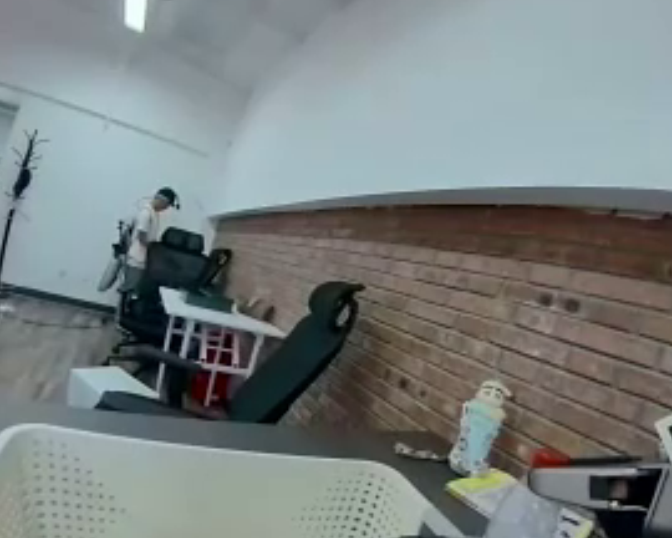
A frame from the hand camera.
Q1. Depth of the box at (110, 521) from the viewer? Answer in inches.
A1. 10.7 inches

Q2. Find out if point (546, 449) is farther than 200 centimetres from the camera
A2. No

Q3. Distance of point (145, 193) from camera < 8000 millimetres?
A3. Yes

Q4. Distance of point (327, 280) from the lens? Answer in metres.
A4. 1.796 metres

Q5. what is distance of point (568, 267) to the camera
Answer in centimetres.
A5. 78.8 centimetres

